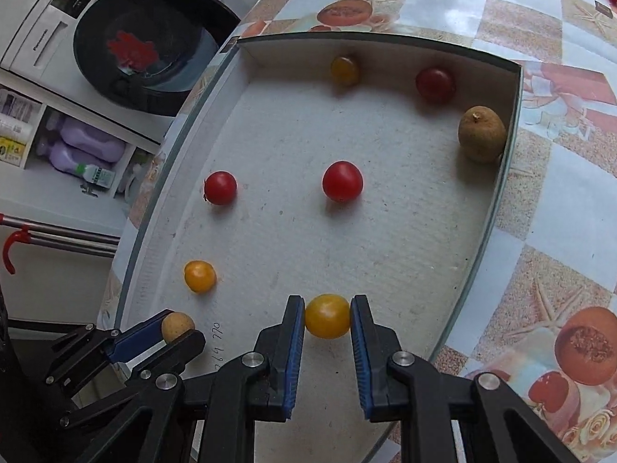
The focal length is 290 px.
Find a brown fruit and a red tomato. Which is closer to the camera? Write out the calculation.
Brown fruit: at (481, 133), depth ≈ 11.4 cm
Red tomato: at (341, 181), depth ≈ 14.2 cm
Depths: 11.4 < 14.2
Closer: brown fruit
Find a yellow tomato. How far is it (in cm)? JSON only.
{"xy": [328, 313], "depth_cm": 12.2}
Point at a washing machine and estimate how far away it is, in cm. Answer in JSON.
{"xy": [119, 36], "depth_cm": 37.3}
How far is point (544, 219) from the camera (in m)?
0.116
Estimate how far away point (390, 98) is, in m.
0.160
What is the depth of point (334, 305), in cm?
12.5
